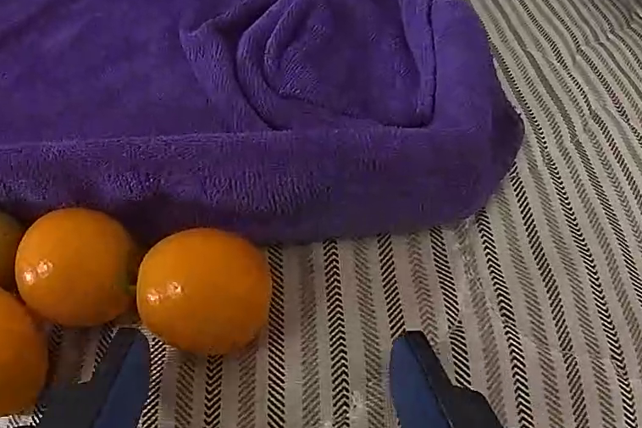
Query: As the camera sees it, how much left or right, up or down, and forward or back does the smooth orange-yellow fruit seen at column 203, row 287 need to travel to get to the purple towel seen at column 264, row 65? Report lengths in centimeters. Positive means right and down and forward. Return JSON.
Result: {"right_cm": 1.4, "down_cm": -6.9, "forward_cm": 6.5}
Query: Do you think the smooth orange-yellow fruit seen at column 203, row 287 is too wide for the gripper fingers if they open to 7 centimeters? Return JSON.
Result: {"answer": false}
